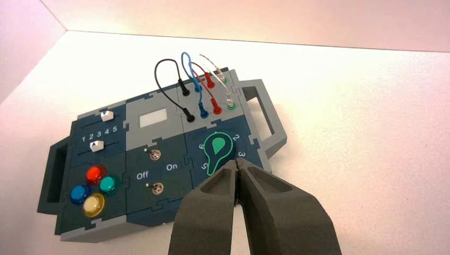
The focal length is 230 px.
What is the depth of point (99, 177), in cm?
33.7
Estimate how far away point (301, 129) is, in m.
0.409
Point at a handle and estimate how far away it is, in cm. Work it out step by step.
Pixel: (52, 183)
Opposite edges: (47, 213), (59, 141)
Span in the image = √((59 - 47)² + (213 - 141)²) = 73 px
True span ≈ 12.2 cm
Depth = focal length × true span / span in the image = 230 × 12.2 / 73 = 38.4 cm
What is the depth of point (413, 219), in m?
0.310
